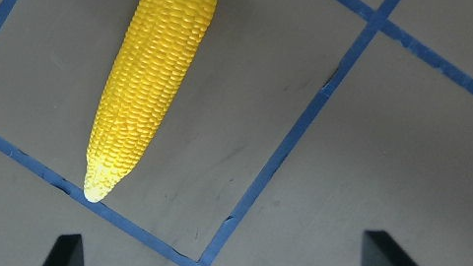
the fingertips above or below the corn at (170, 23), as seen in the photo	Below
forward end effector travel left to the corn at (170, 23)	6 inches
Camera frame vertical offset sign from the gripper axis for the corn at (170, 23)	Up
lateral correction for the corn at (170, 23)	Left
